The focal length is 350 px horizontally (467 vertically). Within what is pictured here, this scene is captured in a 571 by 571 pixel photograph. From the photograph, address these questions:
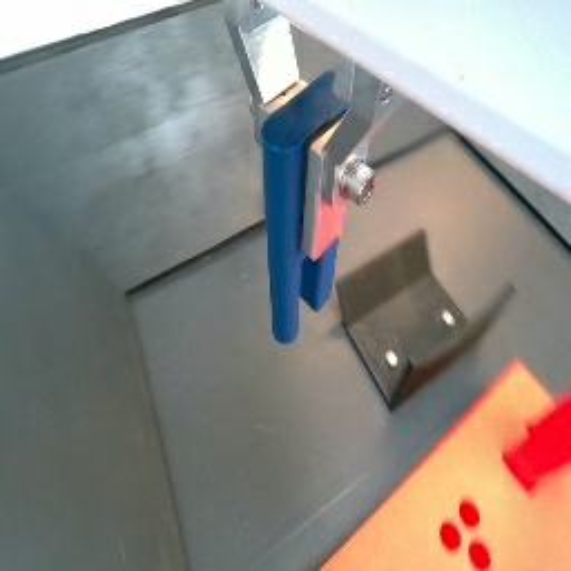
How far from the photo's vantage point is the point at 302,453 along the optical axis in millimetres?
324

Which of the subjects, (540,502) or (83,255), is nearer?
(540,502)

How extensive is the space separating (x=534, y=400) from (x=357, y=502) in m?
0.162

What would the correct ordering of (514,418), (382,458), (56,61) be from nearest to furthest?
(514,418), (382,458), (56,61)

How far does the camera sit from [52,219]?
0.368m

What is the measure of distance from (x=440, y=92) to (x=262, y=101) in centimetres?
7.5

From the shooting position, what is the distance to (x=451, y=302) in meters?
0.385

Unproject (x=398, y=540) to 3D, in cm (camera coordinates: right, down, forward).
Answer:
(8.5, 13.5, 24.6)

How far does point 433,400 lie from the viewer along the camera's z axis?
0.344 metres

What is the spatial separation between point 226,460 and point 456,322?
261mm

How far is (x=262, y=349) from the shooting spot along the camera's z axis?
372 millimetres

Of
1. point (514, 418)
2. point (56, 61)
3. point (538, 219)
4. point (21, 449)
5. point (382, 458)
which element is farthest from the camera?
point (538, 219)

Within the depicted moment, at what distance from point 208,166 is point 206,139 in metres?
0.023

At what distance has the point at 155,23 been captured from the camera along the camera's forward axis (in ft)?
1.268

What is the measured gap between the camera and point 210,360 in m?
0.368

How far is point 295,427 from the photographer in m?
0.335

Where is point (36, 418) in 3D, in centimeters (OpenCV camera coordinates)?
(-17.9, 7.2, 25.5)

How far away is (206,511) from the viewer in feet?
0.993

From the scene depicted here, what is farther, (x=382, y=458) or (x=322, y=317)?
(x=322, y=317)

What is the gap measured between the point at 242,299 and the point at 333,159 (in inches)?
11.65

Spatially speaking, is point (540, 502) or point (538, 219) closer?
point (540, 502)

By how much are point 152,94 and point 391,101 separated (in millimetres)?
360

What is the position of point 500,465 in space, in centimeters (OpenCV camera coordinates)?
(17.2, 10.3, 26.7)
